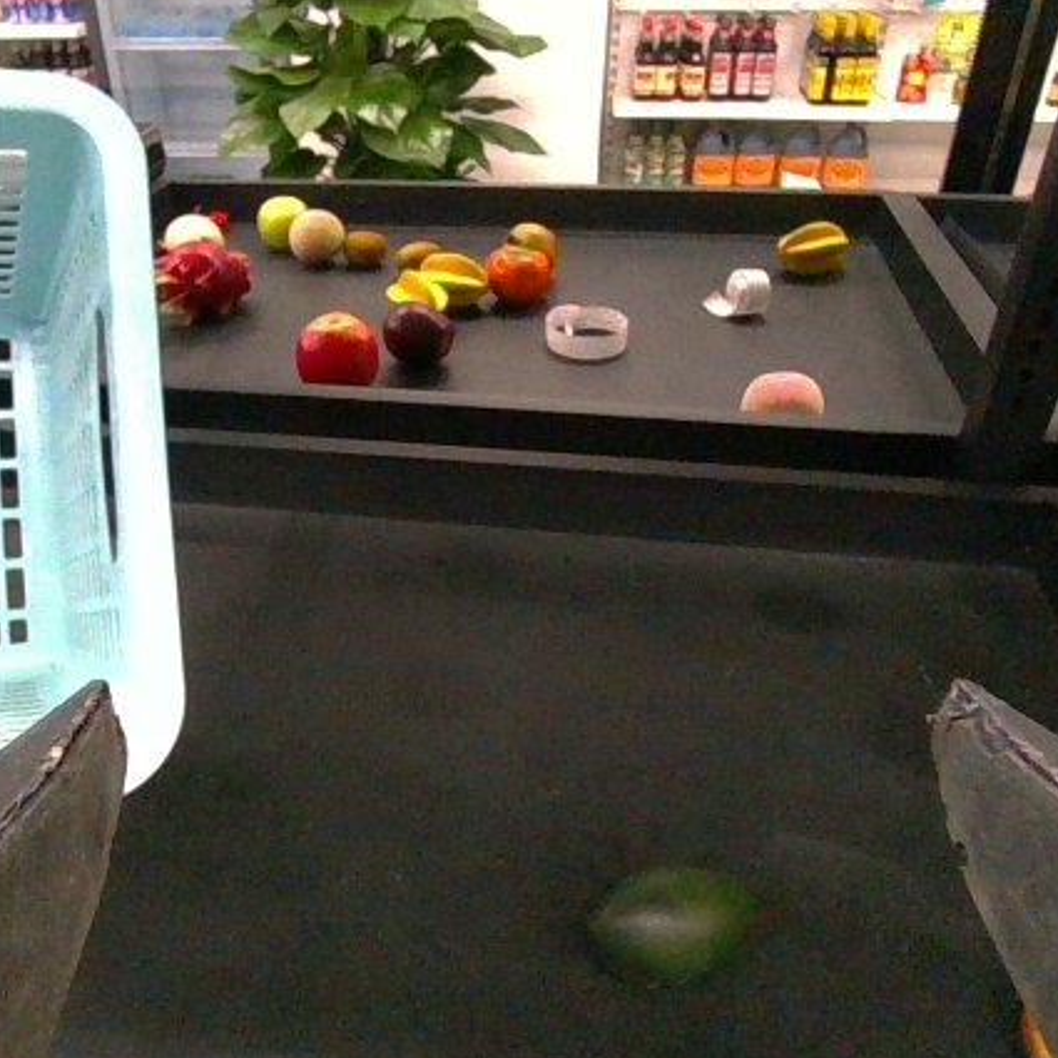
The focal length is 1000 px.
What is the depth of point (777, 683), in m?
0.713
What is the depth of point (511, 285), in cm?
127.1
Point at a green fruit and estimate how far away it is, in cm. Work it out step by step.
Location: (678, 924)
Edge pixels: (595, 913), (745, 938)
Size in pixels = √((745 − 595)² + (938 − 913)²) = 152 px
Actual size ≈ 7.9 cm
Distance from the camera = focal length × actual size ÷ size in pixels = 1000 × 7.9 ÷ 152 = 52.0 cm
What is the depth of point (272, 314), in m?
1.285
